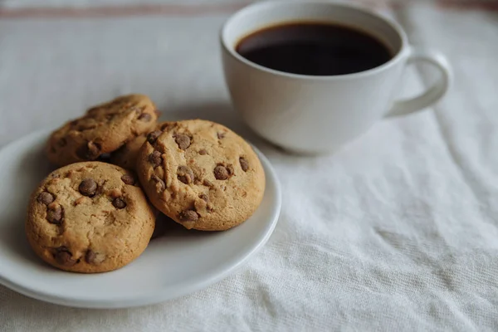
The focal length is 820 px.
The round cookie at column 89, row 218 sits 14 inches from the camera.
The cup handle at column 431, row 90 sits 18 inches from the camera.
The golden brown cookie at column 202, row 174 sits 15 inches from the camera.
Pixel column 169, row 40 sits 23 inches from the camera.
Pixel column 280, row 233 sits 16 inches from the camera.
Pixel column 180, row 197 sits 14 inches from the camera.
